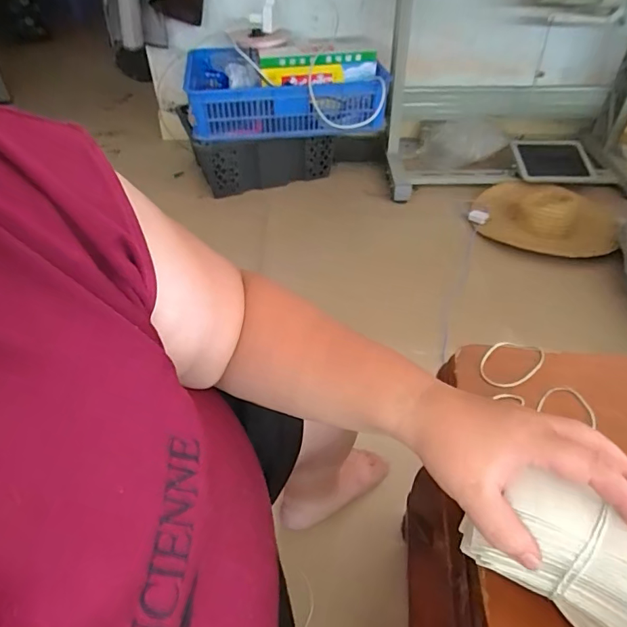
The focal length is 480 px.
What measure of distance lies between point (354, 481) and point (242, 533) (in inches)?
20.58

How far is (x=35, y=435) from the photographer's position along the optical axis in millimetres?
195

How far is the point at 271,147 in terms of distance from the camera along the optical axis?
139.9 centimetres

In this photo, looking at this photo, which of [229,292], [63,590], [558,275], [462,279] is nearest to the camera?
[63,590]

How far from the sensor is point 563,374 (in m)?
0.488

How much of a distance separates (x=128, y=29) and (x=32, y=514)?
5.200ft

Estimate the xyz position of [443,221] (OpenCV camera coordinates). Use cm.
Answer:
(39.8, -28.3, 146.6)

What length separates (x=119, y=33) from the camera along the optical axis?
1448mm

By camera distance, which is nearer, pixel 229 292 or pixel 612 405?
pixel 229 292

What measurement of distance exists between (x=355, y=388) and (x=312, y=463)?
0.904ft

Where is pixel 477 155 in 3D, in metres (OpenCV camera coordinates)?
(0.561, -0.540, 1.634)

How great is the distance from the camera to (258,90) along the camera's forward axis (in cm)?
130.3

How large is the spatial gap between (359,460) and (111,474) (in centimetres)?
67.4

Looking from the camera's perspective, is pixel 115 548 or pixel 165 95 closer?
pixel 115 548

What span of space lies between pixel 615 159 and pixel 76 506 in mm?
1906

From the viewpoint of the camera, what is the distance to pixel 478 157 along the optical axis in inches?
64.42

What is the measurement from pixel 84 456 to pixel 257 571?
0.567ft

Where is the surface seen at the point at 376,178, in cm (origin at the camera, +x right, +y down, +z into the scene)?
(20.6, -44.5, 157.3)

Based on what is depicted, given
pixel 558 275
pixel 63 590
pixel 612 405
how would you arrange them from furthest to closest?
1. pixel 558 275
2. pixel 612 405
3. pixel 63 590

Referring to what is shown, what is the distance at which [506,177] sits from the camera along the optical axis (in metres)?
1.576

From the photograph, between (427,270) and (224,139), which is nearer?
(224,139)

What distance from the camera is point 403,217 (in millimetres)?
1527

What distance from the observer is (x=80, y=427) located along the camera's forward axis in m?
0.206
